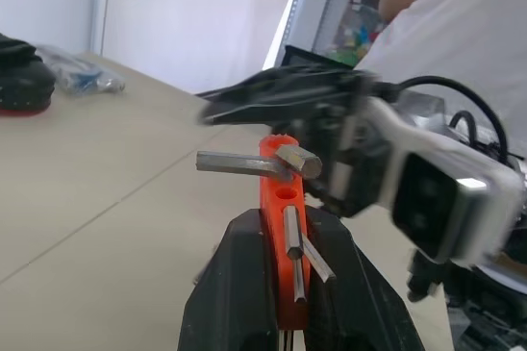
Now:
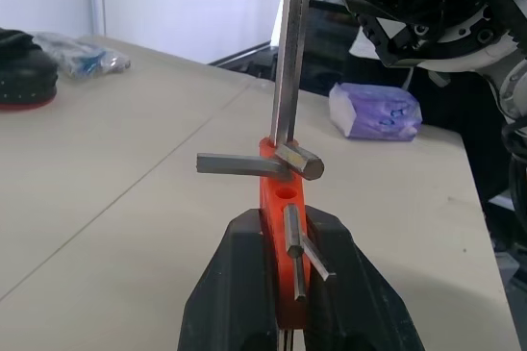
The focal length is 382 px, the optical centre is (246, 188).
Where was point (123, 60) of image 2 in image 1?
[119, 81]
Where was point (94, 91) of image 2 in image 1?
[87, 108]
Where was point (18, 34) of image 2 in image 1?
[23, 44]
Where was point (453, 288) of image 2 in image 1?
hidden
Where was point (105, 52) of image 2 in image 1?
[102, 72]
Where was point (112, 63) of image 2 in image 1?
[108, 83]
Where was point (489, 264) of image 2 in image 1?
[442, 314]
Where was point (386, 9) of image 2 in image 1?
moved
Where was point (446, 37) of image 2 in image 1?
moved
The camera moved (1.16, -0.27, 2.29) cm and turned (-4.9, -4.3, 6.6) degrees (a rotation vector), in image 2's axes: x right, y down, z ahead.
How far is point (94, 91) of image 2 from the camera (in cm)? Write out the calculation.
Same point in image 1: (87, 108)
Lens distortion: small
Corrected for the turn = (87, 108) rotated by (4.9, 4.3, -6.6) degrees = (107, 93)
Parallax in x = 107 - 94 = 13 px
Pixels from centre = 107 - 246 = -139 px
Depth = (focal length × move right - pixels from centre × move ahead) / parallax = (382 × 1.16 - (-139) × 2.29) / 13 = (443.12 - (-318.31)) / 13 = 761.43 / 13 = 58.6 cm
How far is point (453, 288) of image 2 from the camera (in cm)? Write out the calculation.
Same point in image 1: hidden, so can't triangulate
Depth ≈ 35.8 cm
